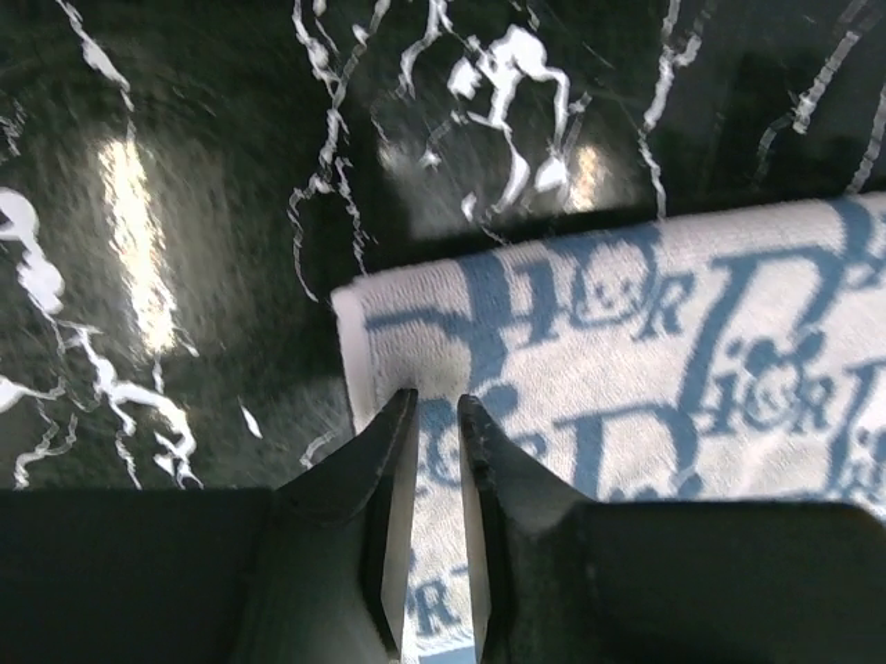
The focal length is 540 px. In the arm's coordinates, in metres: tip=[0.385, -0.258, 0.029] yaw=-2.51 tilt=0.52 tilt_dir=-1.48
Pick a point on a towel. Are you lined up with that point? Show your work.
Towel: at (665, 346)
Spot straight below the gripper: (432, 396)
Gap right in the picture ≈ 0.073 m
Gap up in the picture ≈ 0.008 m
Picture right, in the arm's axes = (cos(yaw), sin(yaw)) = (cos(-2.51), sin(-2.51)) = (-0.807, -0.590)
Picture up, in the arm's axes = (-sin(yaw), cos(yaw)) = (0.590, -0.807)
Move = gap right · picture right + gap up · picture up = 0.073 · (-0.807, -0.590) + 0.008 · (0.590, -0.807) = (-0.054, -0.050) m
Goal = tip + move = (0.385, -0.258) + (-0.054, -0.050) = (0.331, -0.308) m
Distance to move = √((-0.054)² + (-0.050)²) = 0.074 m
Lined up (within 0.02 m)? 0.074 ≥ 0.02, so no
